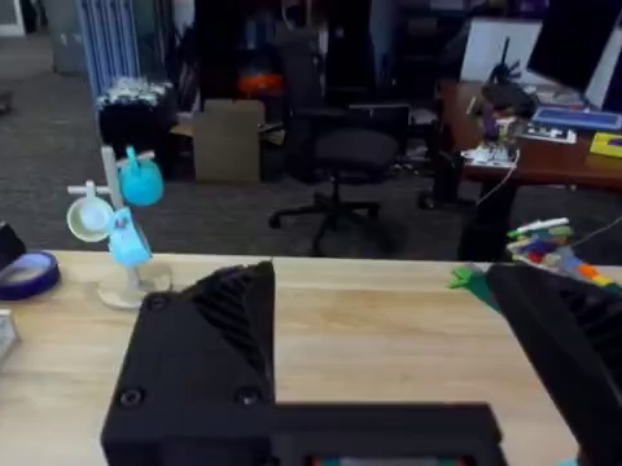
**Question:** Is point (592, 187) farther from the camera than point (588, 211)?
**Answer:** nope

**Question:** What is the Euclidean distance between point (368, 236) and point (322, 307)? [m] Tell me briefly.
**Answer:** Roughly 2.06 metres in a straight line.

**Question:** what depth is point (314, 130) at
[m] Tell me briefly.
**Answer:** 2.29 metres from the camera.

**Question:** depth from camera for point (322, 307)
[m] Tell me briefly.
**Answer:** 0.65 metres, roughly.

